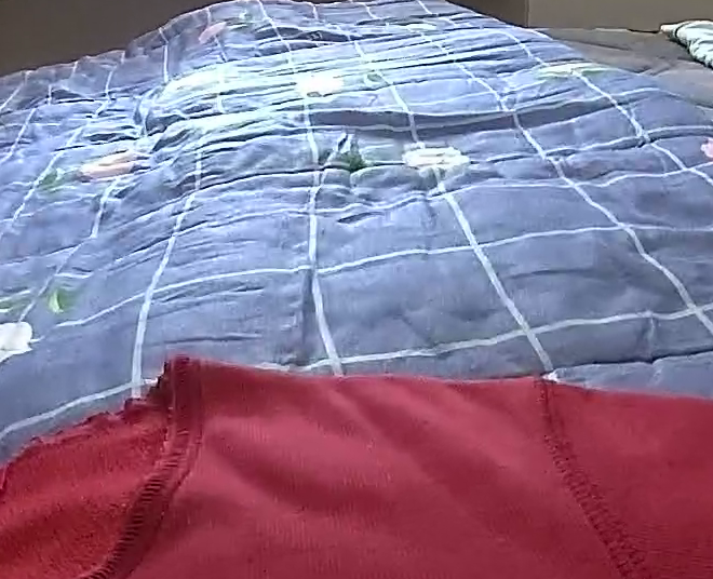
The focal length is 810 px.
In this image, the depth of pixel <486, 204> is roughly 385 millimeters.
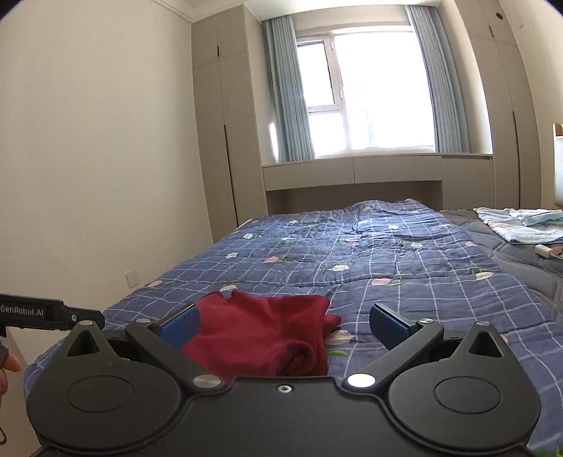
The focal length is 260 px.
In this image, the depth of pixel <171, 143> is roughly 1765 millimeters.
